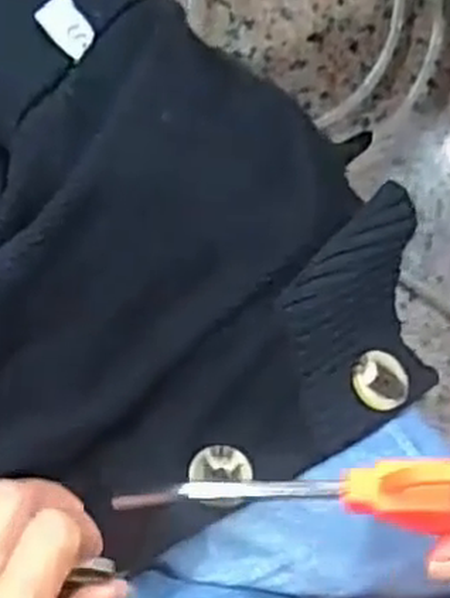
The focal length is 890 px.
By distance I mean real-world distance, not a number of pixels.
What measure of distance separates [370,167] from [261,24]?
142 mm

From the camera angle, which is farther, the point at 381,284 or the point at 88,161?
the point at 381,284

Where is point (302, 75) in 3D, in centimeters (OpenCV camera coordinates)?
(6.2, -17.7, 73.9)

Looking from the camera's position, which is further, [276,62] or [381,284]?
[276,62]

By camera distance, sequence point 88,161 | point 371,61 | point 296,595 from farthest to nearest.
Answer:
point 371,61 → point 296,595 → point 88,161

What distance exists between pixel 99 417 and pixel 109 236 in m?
0.078

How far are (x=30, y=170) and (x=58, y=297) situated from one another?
0.047m

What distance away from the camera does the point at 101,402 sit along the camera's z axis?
1.188 ft

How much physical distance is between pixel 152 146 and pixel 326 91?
1.391 ft

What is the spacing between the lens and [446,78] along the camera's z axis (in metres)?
0.732

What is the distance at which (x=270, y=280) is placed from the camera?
372mm

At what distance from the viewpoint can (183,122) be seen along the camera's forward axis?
0.353 metres

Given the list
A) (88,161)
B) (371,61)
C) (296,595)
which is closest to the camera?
(88,161)

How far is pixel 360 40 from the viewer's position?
0.736 meters

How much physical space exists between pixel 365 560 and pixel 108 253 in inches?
6.64

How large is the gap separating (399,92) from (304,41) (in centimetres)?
8.6

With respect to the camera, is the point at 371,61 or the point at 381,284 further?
the point at 371,61

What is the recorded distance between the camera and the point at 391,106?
736 mm

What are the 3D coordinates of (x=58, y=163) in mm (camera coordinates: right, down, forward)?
(-60, -48, 327)

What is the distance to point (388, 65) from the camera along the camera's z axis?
73.6 centimetres

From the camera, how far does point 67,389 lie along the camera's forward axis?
13.98 inches

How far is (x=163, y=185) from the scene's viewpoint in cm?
34.6

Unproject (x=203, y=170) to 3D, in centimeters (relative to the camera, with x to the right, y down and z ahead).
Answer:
(-0.9, -4.9, 35.5)
